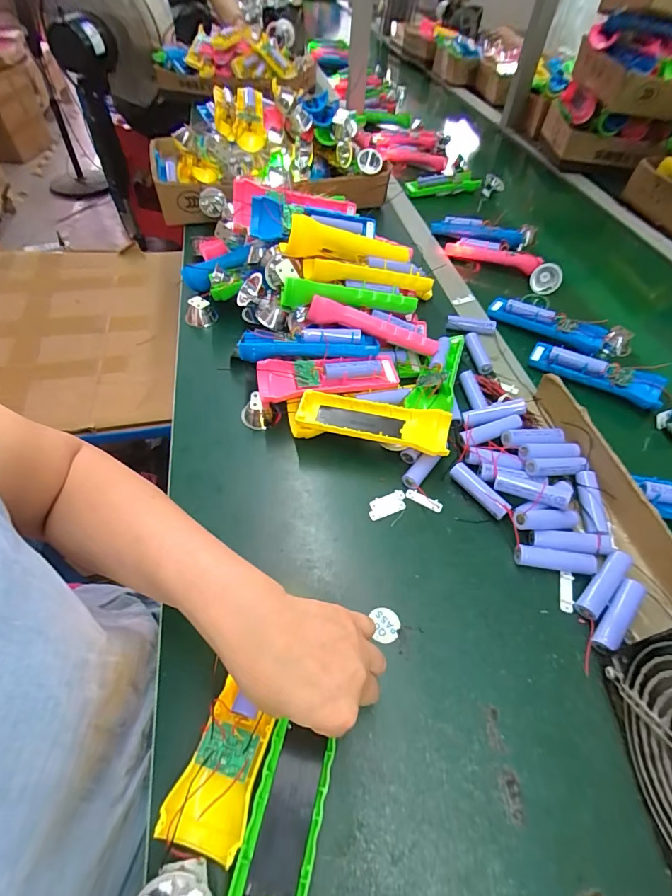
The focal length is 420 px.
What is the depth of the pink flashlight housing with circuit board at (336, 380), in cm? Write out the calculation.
Edge pixels: (256, 382), (397, 372)
Real size ~ 15.6 cm
Size in the image = sqrt((397 - 256)**2 + (382 - 372)**2) = 141 px
Depth = focal length * real size / size in the image = 420 * 15.6 / 141 = 46.5 cm
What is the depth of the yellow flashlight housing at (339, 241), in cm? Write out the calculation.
Edge pixels: (288, 235), (412, 256)
Real size ~ 14.9 cm
Size in the image = sqrt((412 - 288)**2 + (256 - 235)**2) = 126 px
Depth = focal length * real size / size in the image = 420 * 14.9 / 126 = 49.7 cm
